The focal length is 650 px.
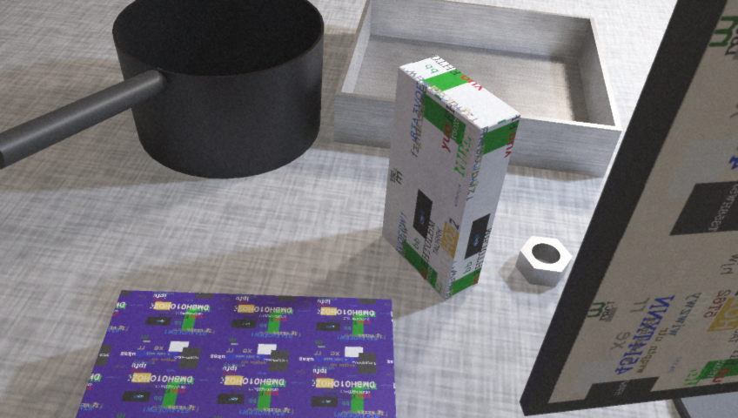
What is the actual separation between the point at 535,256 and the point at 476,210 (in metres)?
0.127

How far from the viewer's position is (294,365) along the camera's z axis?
1.395 ft

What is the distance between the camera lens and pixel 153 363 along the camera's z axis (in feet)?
1.378

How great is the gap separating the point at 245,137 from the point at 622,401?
409mm

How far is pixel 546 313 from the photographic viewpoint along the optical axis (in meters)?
0.537

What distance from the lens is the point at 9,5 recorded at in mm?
876

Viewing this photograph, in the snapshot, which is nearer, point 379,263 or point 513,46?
point 379,263

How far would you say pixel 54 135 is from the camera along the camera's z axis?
0.468 meters

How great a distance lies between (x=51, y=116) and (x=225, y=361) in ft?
0.719

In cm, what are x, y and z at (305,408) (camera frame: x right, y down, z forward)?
(-3.9, 12.3, 40.2)

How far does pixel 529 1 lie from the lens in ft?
3.213

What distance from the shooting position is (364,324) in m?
0.453

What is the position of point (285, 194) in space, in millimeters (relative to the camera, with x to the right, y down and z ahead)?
(-80, -14, 628)

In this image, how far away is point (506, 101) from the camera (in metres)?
0.766

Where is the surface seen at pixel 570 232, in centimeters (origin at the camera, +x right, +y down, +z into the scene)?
(18.8, 2.2, 61.2)

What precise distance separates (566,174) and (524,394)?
0.403 meters

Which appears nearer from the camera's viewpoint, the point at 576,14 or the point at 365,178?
the point at 365,178

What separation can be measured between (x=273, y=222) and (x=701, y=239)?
413mm

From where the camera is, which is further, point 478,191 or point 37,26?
point 37,26

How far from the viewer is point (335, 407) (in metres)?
0.405

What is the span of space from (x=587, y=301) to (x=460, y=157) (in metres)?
0.208

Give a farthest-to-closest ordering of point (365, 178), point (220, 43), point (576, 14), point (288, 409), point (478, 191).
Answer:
point (576, 14) > point (220, 43) > point (365, 178) > point (478, 191) > point (288, 409)

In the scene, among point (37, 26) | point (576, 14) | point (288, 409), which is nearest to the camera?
point (288, 409)
